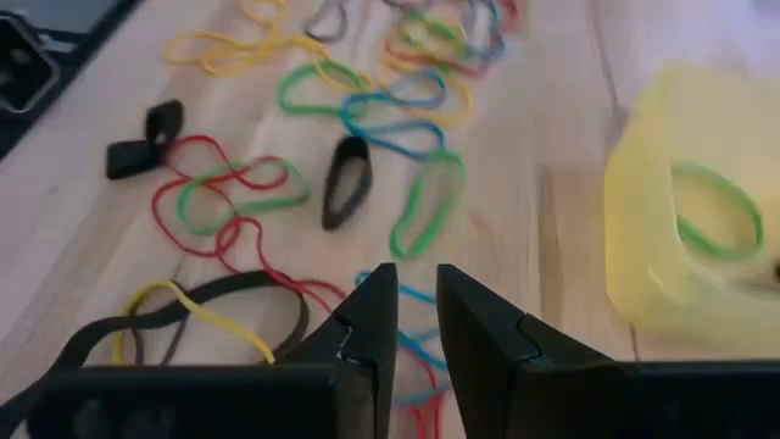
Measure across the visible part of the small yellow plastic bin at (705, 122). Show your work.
Actual span ≈ 13.2 cm
Opposite edges: (692, 67), (692, 337)
Span in the image = 337 − 67 = 270 px
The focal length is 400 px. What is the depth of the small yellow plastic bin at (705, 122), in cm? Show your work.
Depth = focal length × actual span / span in the image = 400 × 13.2 / 270 = 19.6 cm
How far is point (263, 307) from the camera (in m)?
0.19
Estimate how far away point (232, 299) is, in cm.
19.4
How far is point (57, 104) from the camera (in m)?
0.26
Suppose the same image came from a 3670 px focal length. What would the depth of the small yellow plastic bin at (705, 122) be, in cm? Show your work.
Depth = focal length × actual span / span in the image = 3670 × 13.2 / 270 = 179.4 cm
